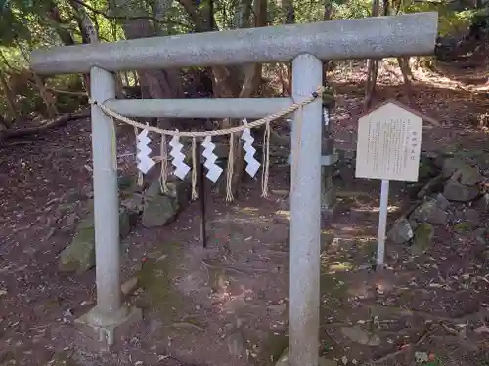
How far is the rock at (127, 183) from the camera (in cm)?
615.6
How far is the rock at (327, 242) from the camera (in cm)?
488.7
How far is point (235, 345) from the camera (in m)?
3.29
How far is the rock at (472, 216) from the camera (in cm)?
493.8
